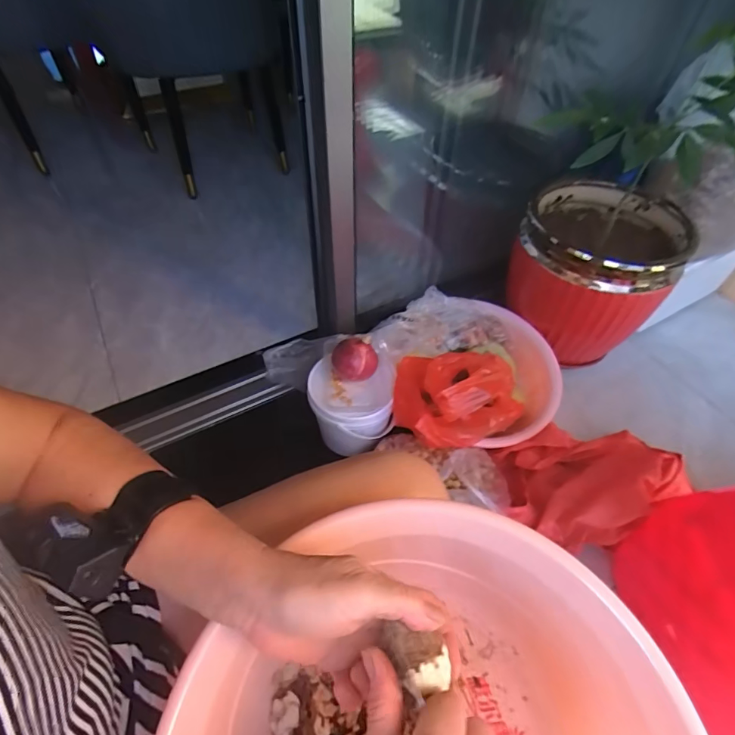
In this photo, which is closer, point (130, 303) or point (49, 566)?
point (49, 566)

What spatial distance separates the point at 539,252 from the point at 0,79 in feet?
5.88

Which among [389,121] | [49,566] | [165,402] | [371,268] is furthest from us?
[389,121]

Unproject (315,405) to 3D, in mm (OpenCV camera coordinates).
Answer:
(-91, 67, 768)

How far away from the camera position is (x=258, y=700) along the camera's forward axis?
0.34 metres

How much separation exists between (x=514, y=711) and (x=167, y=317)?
3.608ft

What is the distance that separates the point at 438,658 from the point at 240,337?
941 millimetres

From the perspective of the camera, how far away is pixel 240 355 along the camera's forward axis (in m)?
1.05

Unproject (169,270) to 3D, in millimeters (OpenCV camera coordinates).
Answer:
(-667, -326, 1469)

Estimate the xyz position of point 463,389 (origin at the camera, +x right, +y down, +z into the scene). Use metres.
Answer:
(0.140, 0.032, 0.634)

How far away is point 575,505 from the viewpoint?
0.69m

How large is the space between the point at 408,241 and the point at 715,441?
82.1 centimetres

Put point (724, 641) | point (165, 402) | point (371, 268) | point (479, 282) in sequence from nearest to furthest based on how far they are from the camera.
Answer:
1. point (724, 641)
2. point (165, 402)
3. point (371, 268)
4. point (479, 282)

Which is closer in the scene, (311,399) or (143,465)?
(143,465)

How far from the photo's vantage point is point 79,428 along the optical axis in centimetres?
33.5

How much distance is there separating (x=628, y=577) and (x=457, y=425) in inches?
13.37

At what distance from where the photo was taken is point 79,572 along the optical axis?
0.25 m

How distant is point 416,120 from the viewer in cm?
215.7

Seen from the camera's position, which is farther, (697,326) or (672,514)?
(697,326)

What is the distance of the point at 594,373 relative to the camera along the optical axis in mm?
1010

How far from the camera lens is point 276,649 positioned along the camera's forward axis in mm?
269

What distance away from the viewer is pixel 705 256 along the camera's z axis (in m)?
1.00

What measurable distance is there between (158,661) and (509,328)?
831 millimetres
